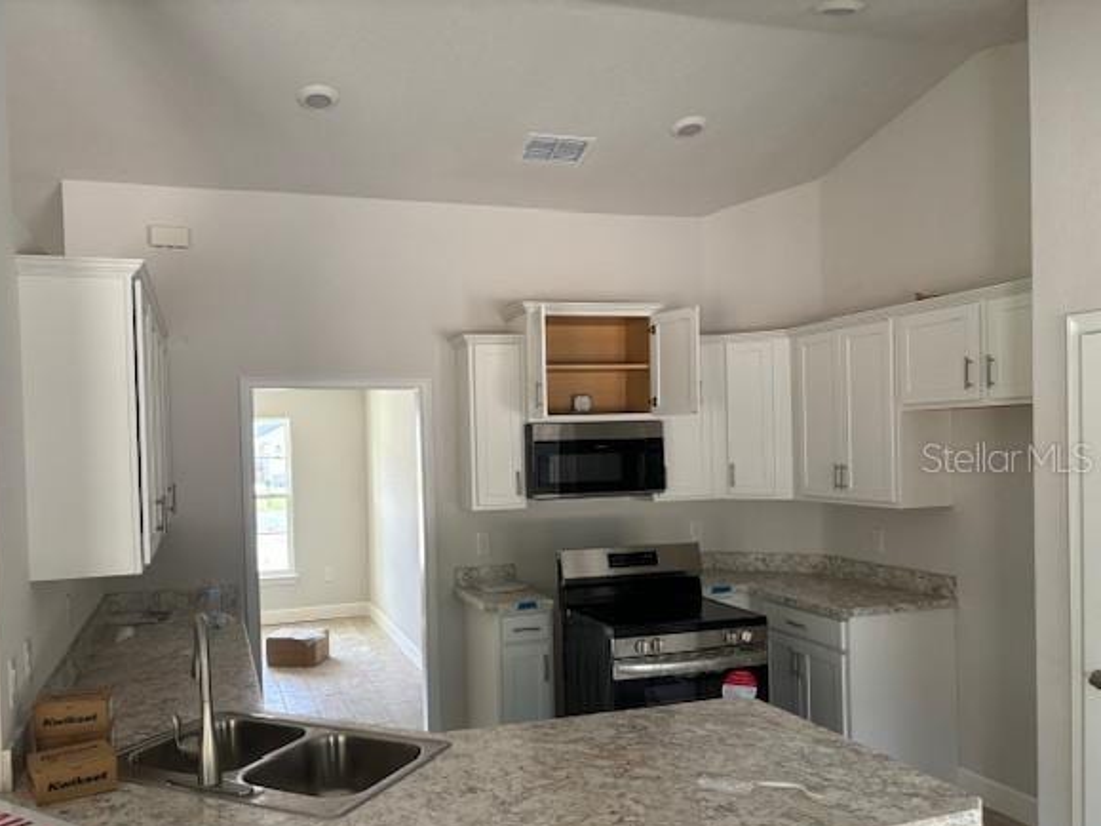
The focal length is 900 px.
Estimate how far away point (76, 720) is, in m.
2.035
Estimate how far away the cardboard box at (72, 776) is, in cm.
189.2
